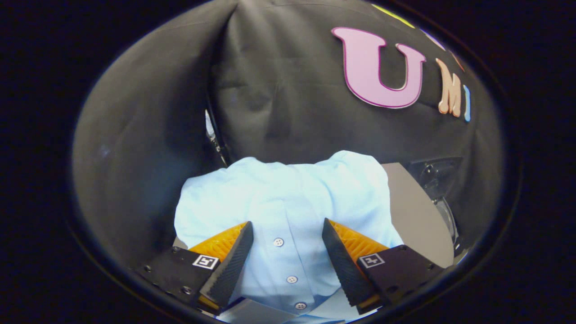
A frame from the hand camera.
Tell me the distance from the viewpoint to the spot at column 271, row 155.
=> 43 cm
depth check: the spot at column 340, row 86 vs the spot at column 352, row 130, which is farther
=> the spot at column 352, row 130
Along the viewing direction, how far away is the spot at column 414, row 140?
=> 39 cm
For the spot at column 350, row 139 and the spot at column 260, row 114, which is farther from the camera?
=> the spot at column 350, row 139
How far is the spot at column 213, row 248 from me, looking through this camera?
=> 8 cm
